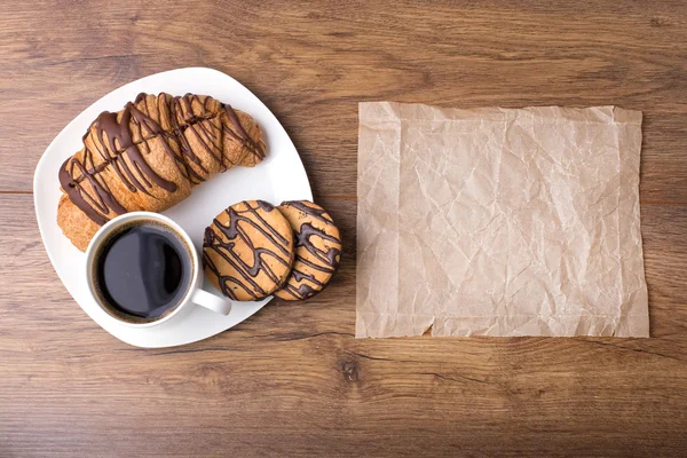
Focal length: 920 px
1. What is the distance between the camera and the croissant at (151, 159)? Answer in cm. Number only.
66.6
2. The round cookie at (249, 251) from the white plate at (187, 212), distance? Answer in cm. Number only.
6.2
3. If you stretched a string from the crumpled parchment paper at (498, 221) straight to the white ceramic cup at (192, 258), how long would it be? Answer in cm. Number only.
24.5
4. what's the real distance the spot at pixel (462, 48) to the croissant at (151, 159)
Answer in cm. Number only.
26.8
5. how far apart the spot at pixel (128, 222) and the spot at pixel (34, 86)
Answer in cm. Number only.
16.4
